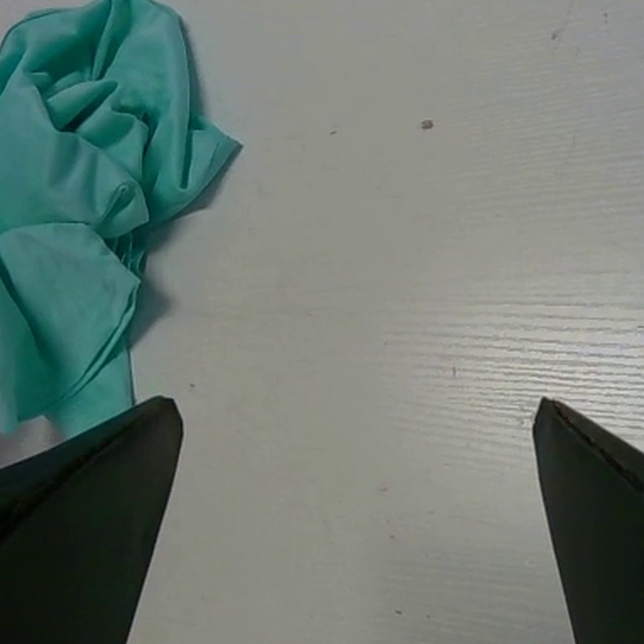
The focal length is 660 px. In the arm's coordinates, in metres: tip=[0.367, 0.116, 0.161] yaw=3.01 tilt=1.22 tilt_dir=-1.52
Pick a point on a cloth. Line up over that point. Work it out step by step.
Cloth: at (76, 144)
Going straight down, the gripper lands at: (525, 471)
Error right in the image ~ -0.218 m
Error up in the image ~ 0.175 m
Image right, in the arm's axes = (cos(yaw), sin(yaw)) = (cos(3.01), sin(3.01)) = (-0.991, 0.131)
Image up, in the arm's axes = (-sin(yaw), cos(yaw)) = (-0.131, -0.991)
Move = error right * image right + error up * image up = -0.218 * (-0.991, 0.131) + 0.175 * (-0.131, -0.991) = (0.193, -0.202) m
Target = tip + move = (0.367, 0.116) + (0.193, -0.202) = (0.560, -0.086) m
Length of the move = sqrt(0.193**2 + (-0.202)**2) = 0.279 m
Lined up before moving (within 0.02 m)? 0.279 >= 0.02, so no
